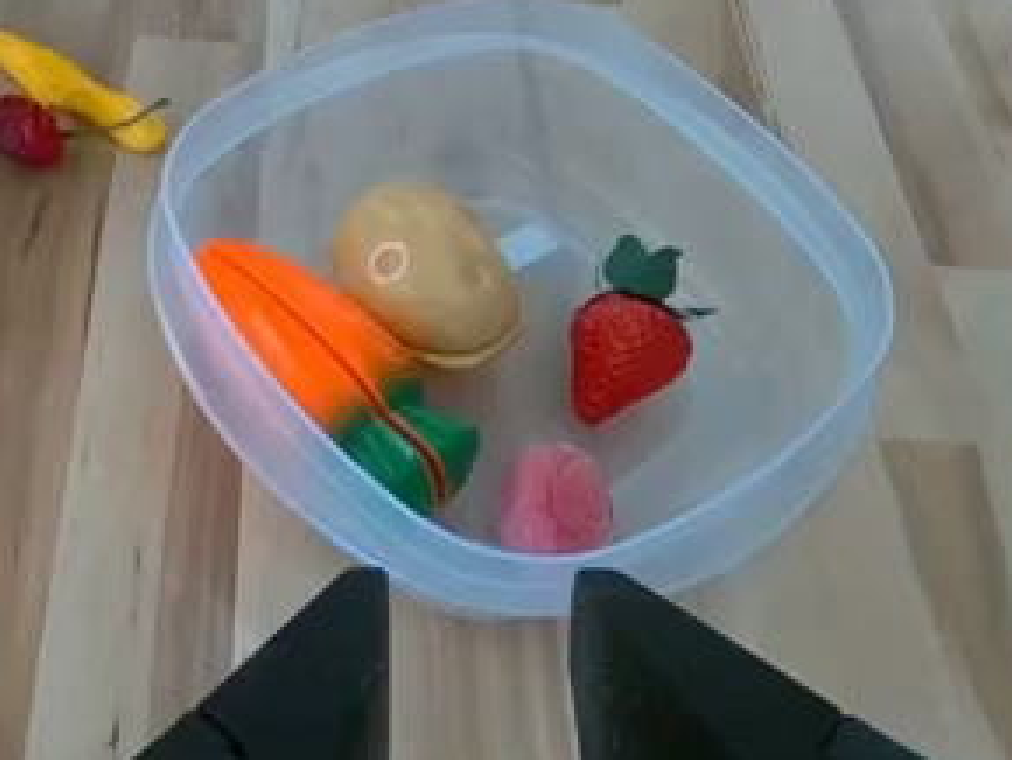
Operator: In standard pixel coordinates, does the tan potato at x=425, y=274 have a smaller x-coordinate than the strawberry at x=625, y=334?
Robot: yes
Operator: If x increases rightward in the image, is the image x of the strawberry at x=625, y=334 minus the image x of the tan potato at x=425, y=274 positive or negative?
Robot: positive
